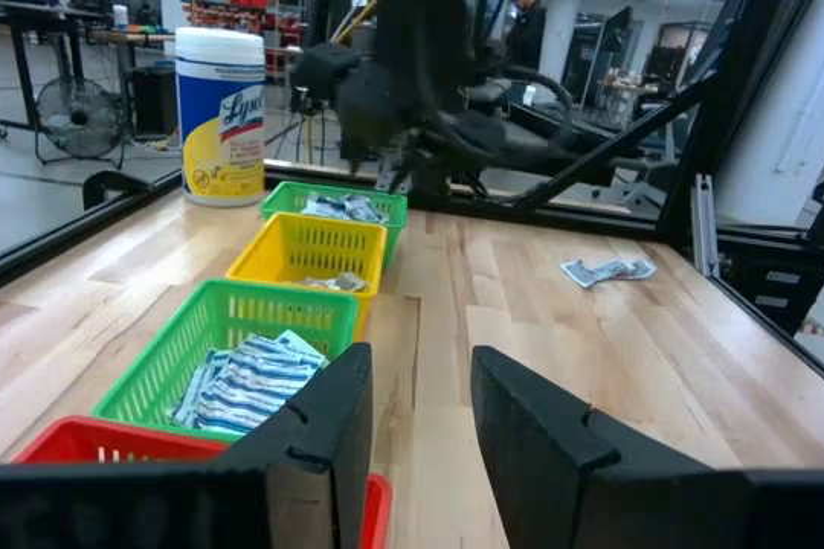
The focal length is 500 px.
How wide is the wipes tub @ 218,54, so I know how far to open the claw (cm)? 10.4 cm or so.
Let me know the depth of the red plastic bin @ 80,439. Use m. About 0.229 m from the camera.
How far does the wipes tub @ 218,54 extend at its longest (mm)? close to 213 mm
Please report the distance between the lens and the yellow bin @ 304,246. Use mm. Close to 512 mm.
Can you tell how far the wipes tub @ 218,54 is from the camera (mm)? 578 mm from the camera.
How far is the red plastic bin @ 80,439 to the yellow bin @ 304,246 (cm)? Estimated: 31.0 cm.
